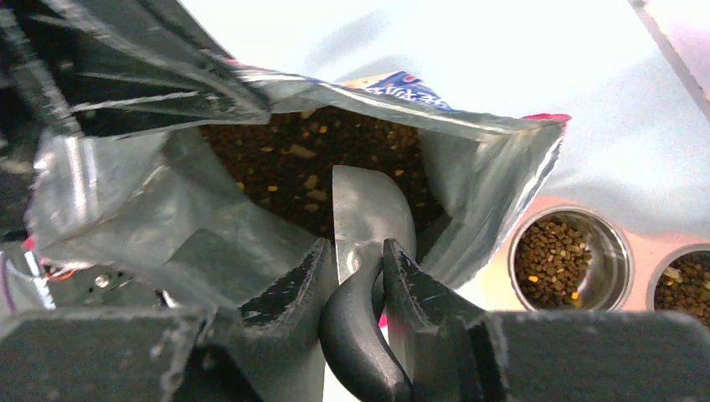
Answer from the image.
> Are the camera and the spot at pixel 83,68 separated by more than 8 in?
nope
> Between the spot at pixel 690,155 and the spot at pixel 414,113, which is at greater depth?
the spot at pixel 690,155
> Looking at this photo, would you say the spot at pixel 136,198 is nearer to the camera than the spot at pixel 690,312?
yep
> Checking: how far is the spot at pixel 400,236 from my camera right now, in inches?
6.8 in
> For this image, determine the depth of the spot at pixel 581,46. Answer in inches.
18.2 in
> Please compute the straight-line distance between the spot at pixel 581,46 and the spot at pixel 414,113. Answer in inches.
17.5 in
